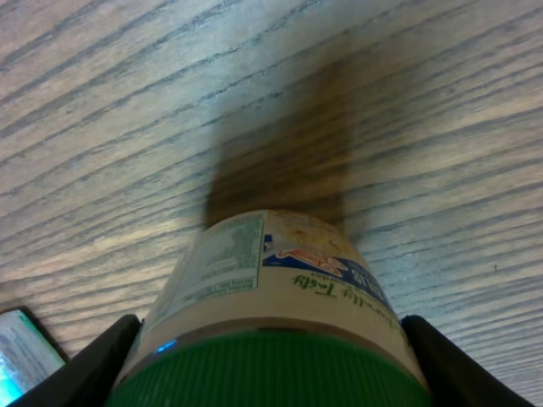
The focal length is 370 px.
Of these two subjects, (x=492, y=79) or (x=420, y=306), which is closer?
(x=492, y=79)

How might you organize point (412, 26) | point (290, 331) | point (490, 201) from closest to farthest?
1. point (290, 331)
2. point (412, 26)
3. point (490, 201)

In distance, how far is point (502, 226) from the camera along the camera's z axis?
5.14 inches

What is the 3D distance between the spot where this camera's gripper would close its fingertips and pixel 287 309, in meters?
0.031

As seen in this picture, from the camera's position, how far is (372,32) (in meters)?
0.109

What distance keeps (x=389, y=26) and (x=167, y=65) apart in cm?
7.0

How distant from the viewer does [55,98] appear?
0.127 meters

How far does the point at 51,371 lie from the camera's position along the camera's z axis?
0.172 meters

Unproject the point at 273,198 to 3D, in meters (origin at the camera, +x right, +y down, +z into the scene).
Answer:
(0.001, -0.002, 0.134)

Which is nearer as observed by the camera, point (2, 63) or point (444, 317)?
point (2, 63)

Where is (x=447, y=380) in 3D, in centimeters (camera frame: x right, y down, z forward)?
(3.3, 3.3, 6.8)

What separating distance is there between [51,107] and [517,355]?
0.210 m

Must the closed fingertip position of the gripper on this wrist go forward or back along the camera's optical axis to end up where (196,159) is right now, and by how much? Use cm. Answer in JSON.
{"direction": "forward", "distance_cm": 3.6}

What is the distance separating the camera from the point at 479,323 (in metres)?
0.149

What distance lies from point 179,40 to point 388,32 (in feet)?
0.211

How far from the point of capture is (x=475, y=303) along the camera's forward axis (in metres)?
0.145

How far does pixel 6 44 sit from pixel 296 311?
12.8 cm

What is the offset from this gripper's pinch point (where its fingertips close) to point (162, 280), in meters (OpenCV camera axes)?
(-0.048, -0.002, 0.060)

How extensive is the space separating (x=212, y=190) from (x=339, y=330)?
8.2 cm

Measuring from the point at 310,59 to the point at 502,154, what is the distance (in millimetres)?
72

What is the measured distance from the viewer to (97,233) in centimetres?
14.8

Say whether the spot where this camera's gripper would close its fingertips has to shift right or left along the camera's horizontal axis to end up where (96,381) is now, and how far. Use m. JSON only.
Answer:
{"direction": "left", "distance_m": 0.033}

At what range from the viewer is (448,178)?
125 mm

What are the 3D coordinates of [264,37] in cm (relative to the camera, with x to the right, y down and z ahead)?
(-0.2, -5.1, 11.2)

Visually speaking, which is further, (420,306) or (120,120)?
(420,306)

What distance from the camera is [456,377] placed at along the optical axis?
65 millimetres

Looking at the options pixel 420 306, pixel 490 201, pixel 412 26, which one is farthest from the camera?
pixel 420 306
